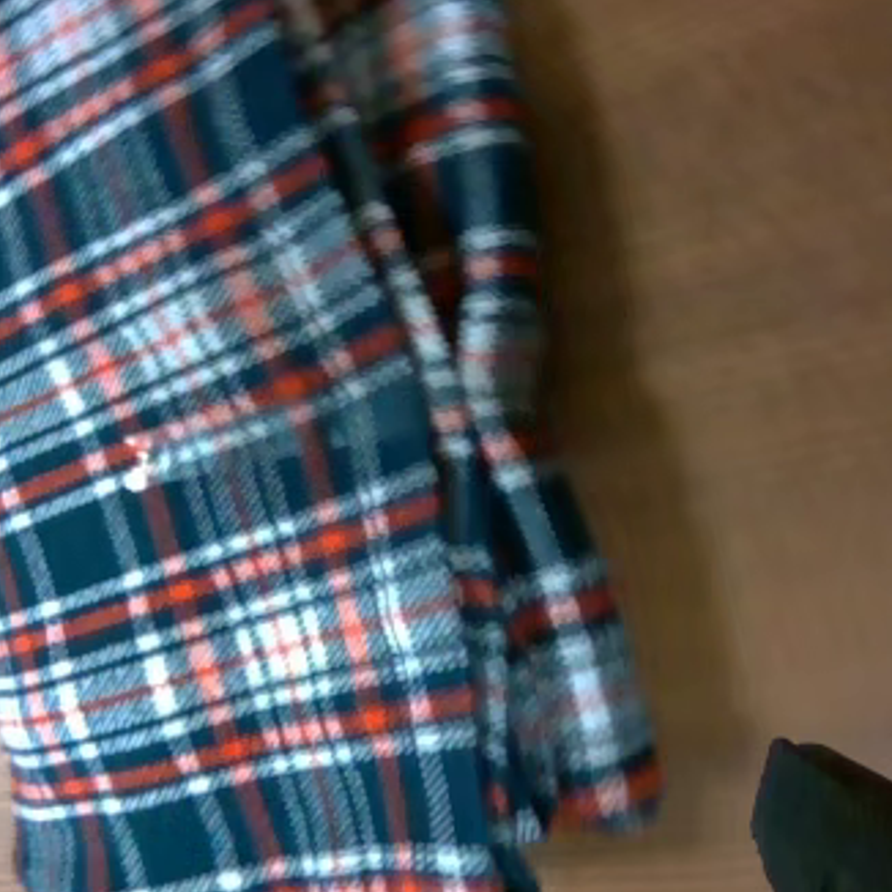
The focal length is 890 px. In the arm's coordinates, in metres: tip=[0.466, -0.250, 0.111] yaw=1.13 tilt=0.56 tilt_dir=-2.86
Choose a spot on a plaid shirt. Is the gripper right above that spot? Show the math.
Plaid shirt: at (187, 157)
Spot straight below the gripper: (534, 618)
Offset right in the picture: about -0.073 m
Offset up in the picture: about 0.098 m
Picture right, in the arm's axes = (cos(yaw), sin(yaw)) = (cos(1.13), sin(1.13)) = (0.427, 0.904)
Picture up, in the arm's axes = (-sin(yaw), cos(yaw)) = (-0.904, 0.427)
Move = offset right * picture right + offset up * picture up = -0.073 * (0.427, 0.904) + 0.098 * (-0.904, 0.427) = (-0.120, -0.024) m
New position = tip + move = (0.466, -0.250) + (-0.120, -0.024) = (0.346, -0.274) m
Distance to move = sqrt((-0.120)^2 + (-0.024)^2) = 0.122 m
Lined up (within 0.02 m)? 0.122 >= 0.02, so no
